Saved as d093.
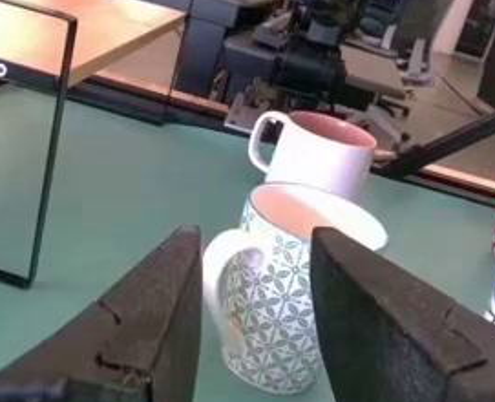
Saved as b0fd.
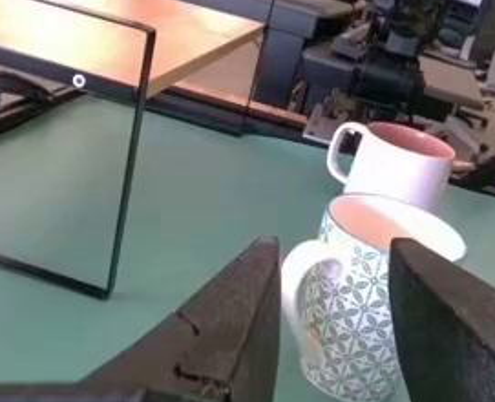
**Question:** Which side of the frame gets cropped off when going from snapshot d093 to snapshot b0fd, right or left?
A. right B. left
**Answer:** A.

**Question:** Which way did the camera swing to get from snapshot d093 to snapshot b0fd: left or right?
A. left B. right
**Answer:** A.

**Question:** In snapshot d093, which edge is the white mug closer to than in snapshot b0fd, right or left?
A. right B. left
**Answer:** B.

